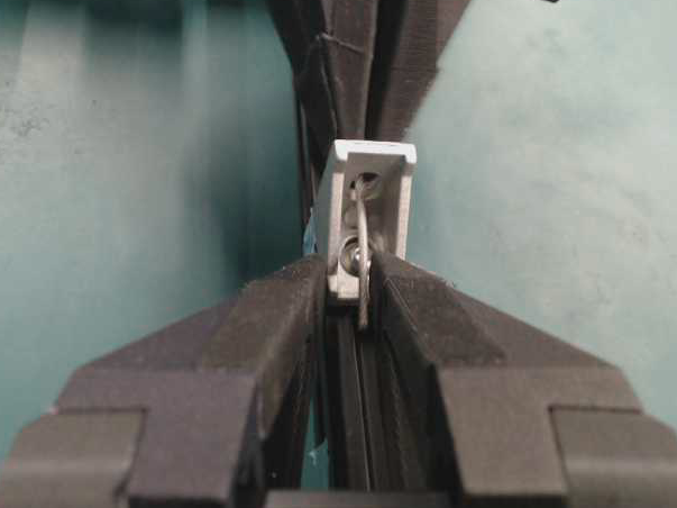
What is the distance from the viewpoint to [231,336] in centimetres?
11.1

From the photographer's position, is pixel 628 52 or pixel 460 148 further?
pixel 628 52

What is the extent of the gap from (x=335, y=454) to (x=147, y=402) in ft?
0.23

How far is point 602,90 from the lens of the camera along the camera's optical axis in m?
0.28

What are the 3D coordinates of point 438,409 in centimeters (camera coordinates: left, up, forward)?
(-1.3, -2.1, 9.5)

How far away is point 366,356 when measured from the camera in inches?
6.42

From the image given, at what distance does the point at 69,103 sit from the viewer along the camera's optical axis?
227mm

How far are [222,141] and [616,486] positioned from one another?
182mm

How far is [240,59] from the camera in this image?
0.25 metres

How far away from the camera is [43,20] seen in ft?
0.80

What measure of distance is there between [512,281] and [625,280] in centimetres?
4.0

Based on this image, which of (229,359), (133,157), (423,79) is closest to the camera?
(229,359)

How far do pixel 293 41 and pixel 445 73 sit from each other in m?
0.11

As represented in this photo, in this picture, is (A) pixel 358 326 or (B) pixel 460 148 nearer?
(A) pixel 358 326

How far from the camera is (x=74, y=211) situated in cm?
20.7

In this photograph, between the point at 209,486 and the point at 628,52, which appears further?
the point at 628,52

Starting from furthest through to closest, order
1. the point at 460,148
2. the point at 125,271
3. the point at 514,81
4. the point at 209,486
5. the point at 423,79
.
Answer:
the point at 514,81 > the point at 460,148 > the point at 125,271 > the point at 423,79 > the point at 209,486

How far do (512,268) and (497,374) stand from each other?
13.9 cm

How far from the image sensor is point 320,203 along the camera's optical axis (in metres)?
0.17

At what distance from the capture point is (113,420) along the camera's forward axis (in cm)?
8.6

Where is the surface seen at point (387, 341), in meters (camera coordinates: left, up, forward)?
(-0.010, -0.018, 0.144)

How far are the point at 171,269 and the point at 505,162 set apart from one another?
0.401 feet

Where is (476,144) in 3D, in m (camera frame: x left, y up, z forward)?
(-0.049, 0.039, 0.253)
